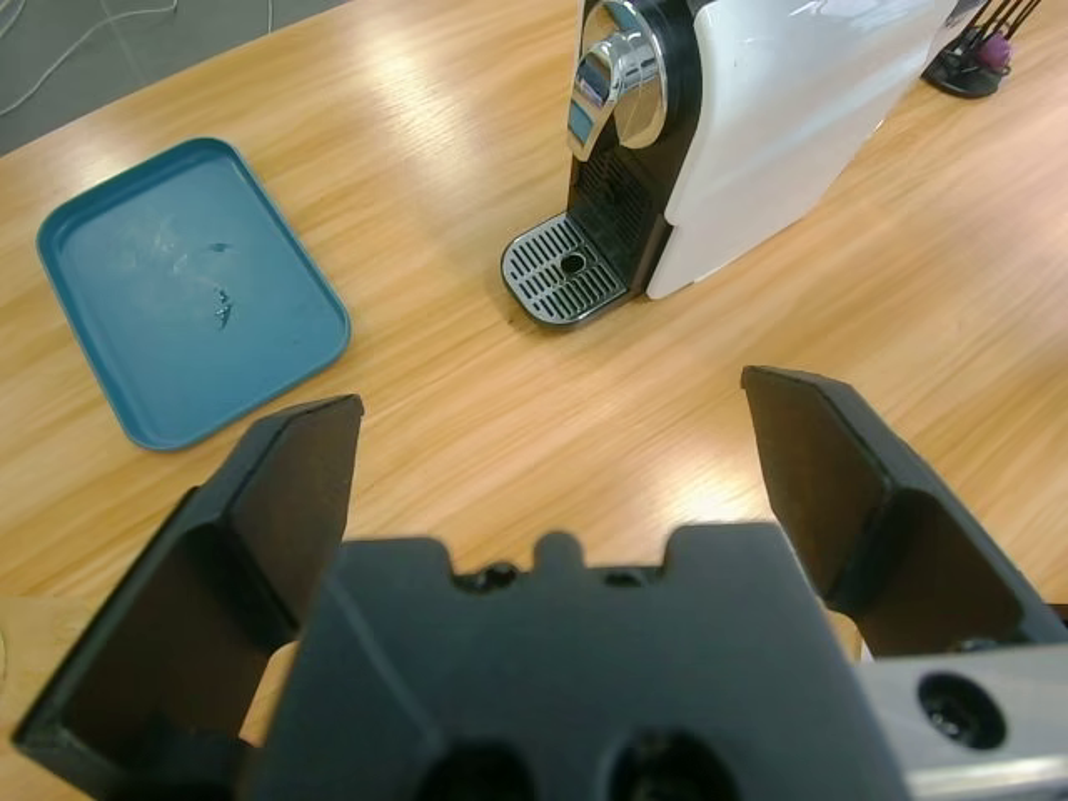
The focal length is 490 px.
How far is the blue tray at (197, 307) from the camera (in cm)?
35.3
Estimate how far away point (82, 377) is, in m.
0.358
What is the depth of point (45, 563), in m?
0.324
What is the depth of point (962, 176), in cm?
45.5
